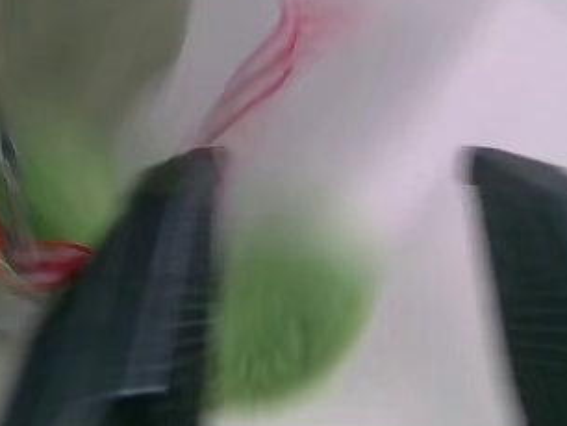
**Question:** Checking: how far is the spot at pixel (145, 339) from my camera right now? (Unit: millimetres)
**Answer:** approx. 64 millimetres

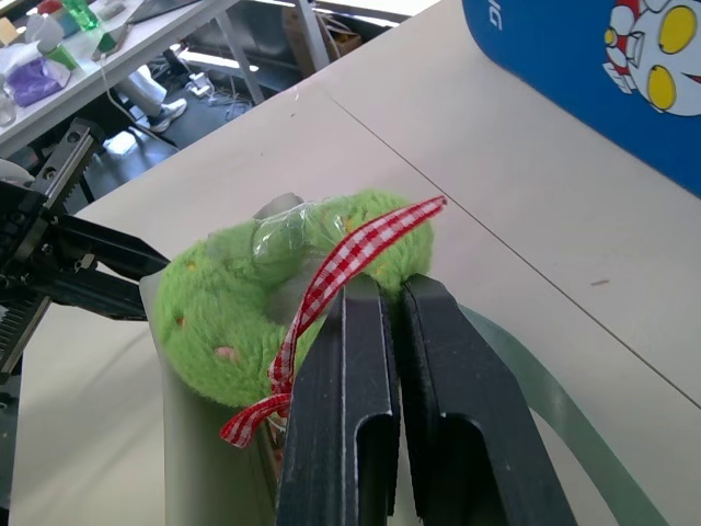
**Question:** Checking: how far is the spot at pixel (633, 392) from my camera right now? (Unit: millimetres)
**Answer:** approx. 221 millimetres

